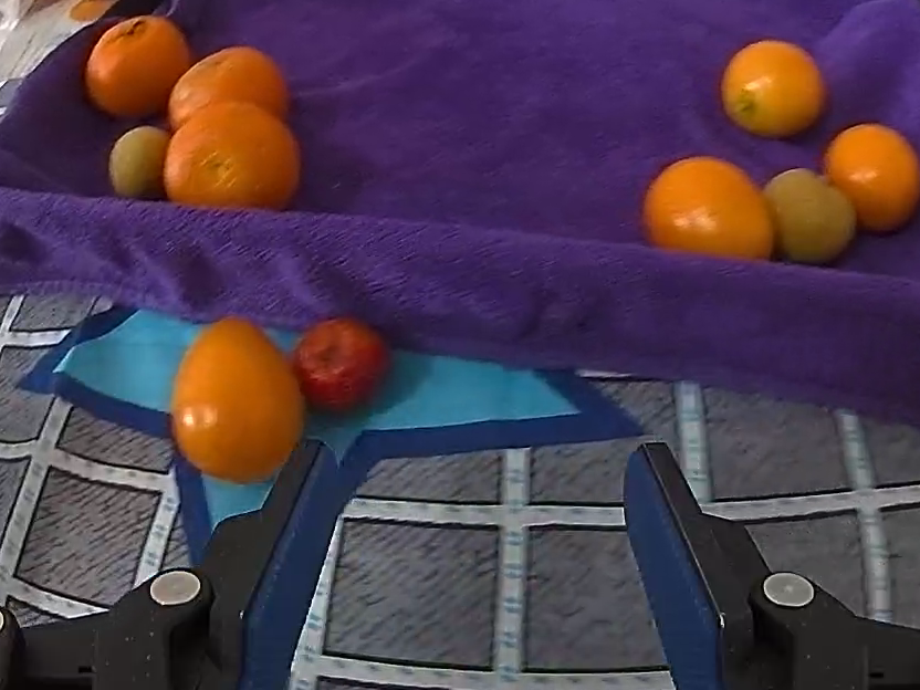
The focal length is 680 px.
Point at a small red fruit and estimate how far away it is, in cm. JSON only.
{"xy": [342, 357], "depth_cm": 15.4}
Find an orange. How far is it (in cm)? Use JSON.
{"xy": [703, 207], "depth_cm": 16.2}
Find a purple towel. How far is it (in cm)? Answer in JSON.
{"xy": [495, 72], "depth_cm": 23.7}
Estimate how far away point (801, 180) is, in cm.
16.8
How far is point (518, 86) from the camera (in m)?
0.232
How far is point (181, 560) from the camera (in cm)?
14.0
